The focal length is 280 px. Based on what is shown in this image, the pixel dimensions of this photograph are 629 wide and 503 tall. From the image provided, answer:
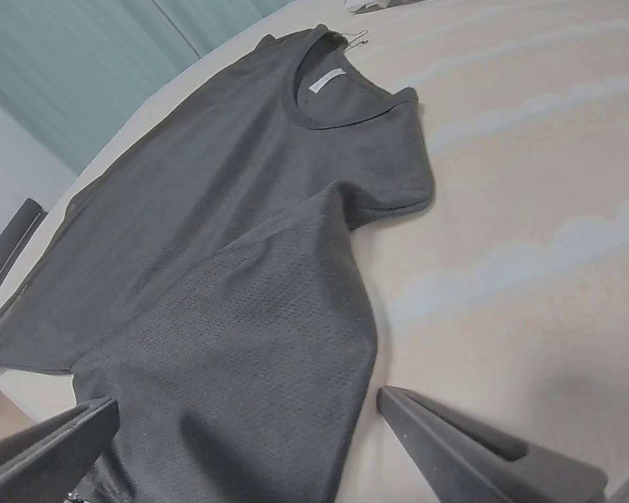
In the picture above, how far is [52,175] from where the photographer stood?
168.2 cm

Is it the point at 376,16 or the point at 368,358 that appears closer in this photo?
the point at 368,358

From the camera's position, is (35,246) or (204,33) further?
(204,33)

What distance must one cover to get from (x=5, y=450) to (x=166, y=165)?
0.301m

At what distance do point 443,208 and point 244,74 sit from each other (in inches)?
13.91

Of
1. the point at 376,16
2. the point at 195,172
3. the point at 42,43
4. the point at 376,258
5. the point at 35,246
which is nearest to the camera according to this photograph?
the point at 376,258

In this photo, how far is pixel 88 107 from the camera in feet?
4.769

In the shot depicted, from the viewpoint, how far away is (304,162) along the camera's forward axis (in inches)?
6.53

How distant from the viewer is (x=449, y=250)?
0.336 ft

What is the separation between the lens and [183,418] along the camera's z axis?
0.301 feet

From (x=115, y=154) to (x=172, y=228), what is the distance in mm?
601

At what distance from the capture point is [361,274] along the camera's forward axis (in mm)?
111

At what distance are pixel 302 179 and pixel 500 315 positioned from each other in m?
0.114

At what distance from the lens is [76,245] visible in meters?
0.289

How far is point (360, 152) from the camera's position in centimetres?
15.0

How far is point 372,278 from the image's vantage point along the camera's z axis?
10.9cm

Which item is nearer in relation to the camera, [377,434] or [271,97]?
[377,434]

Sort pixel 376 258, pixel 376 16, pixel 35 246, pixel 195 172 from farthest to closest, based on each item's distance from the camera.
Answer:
pixel 35 246 → pixel 376 16 → pixel 195 172 → pixel 376 258

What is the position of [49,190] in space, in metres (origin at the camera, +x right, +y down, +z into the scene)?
(-2.135, -0.538, 1.669)

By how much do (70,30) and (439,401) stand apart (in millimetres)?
2197

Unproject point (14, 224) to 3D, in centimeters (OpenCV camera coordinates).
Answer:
(-214.7, -22.6, 133.7)

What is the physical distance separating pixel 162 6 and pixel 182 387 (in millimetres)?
1827

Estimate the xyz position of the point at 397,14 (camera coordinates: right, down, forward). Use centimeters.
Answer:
(11.2, -27.2, 28.2)
